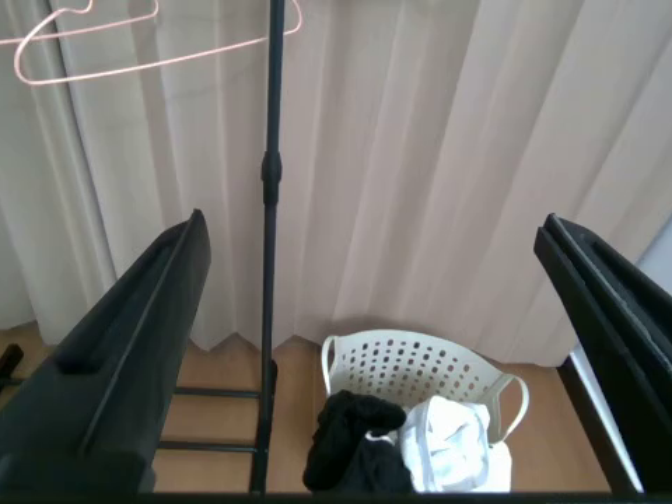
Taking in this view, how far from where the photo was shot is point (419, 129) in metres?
0.999

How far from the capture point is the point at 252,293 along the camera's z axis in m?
1.327

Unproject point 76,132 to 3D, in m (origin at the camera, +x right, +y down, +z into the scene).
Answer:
(-0.538, -0.248, 0.952)

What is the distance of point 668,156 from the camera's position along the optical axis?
40.59 inches

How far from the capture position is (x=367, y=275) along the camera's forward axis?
1283 mm

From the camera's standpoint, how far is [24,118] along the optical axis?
3.216 feet

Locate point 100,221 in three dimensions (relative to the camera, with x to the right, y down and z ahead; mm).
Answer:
(-562, -72, 1097)

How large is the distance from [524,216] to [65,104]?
1055 mm

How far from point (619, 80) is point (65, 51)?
107.6 cm

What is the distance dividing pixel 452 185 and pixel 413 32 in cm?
35.9

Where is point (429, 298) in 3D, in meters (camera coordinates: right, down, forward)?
(0.272, 0.136, 1.323)

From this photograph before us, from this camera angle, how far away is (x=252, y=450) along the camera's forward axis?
3.943ft

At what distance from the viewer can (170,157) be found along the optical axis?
100.9cm

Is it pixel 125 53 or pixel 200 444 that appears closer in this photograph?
pixel 125 53

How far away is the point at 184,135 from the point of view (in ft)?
3.212

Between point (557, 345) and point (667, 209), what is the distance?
0.560 meters

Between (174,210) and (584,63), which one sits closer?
(584,63)

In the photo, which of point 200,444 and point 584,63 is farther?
point 200,444

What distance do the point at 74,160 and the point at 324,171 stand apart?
54.5cm

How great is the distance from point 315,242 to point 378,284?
0.228 m

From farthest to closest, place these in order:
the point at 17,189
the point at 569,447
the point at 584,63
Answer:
the point at 569,447, the point at 17,189, the point at 584,63

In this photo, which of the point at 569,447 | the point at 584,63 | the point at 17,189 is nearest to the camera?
the point at 584,63

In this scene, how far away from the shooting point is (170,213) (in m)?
1.129
